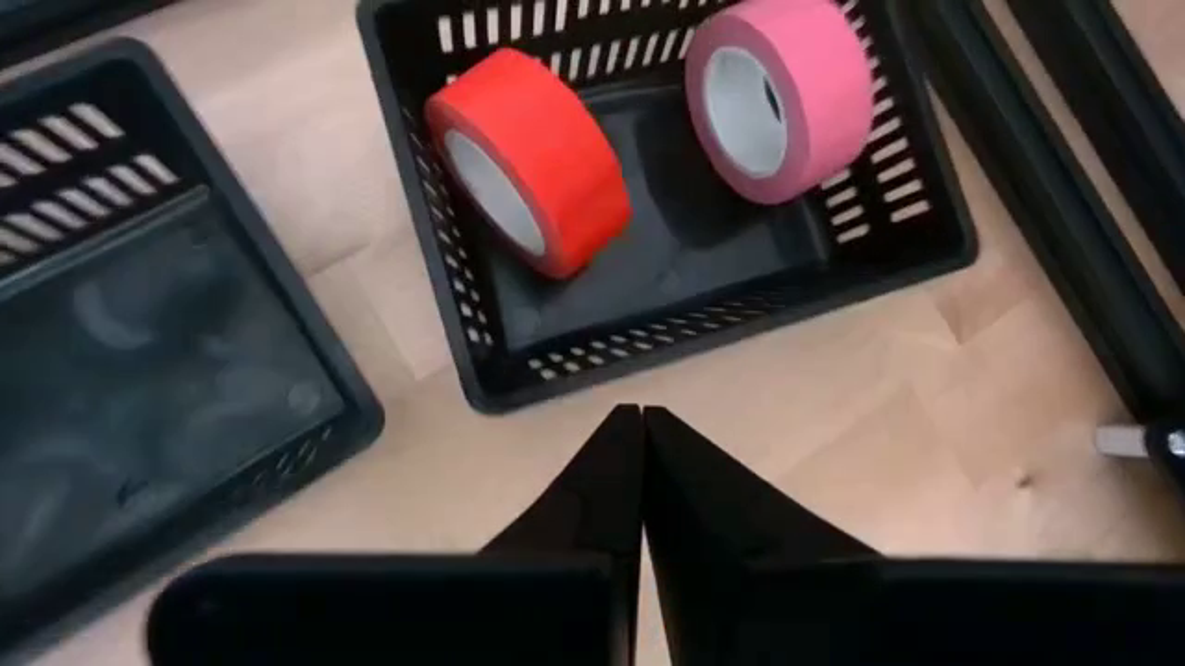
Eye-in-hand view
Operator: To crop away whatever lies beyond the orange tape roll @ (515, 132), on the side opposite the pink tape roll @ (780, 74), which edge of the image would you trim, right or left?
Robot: Left.
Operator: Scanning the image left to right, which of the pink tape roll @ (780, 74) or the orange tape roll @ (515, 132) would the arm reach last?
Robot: The pink tape roll.
